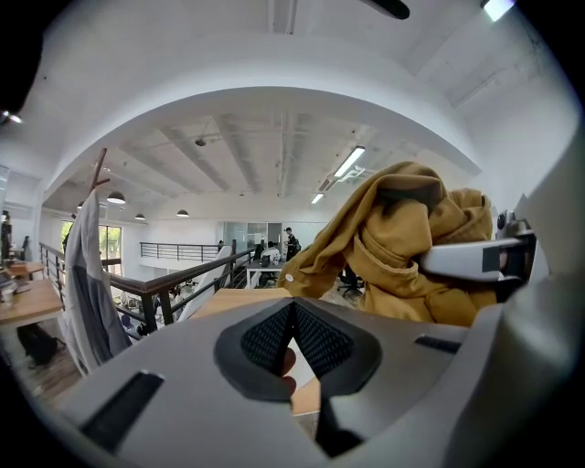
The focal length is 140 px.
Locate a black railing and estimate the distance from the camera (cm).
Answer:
(184, 279), 87.8 cm

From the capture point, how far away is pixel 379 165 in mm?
3225

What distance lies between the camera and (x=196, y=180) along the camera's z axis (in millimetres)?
4719

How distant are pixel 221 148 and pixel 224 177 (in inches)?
75.61

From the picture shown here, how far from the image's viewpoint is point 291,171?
433.0 cm

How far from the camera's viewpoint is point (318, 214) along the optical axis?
6.619 m

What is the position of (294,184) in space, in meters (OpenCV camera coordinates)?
(0.116, -1.890, 5.357)

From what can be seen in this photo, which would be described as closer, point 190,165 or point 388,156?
point 388,156

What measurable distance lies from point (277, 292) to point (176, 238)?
7156mm

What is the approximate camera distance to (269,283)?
378.0 centimetres

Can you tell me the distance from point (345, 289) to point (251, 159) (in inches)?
175.96

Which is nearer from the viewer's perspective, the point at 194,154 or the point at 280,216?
the point at 194,154

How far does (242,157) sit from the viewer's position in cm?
359.0

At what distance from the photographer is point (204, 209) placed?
592.2 cm

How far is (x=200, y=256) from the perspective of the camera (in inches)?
243.13

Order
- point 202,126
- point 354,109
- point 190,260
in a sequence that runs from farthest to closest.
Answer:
1. point 190,260
2. point 202,126
3. point 354,109

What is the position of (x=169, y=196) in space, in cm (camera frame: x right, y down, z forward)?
(-615.5, -173.4, 552.1)

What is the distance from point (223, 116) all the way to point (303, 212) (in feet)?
16.634
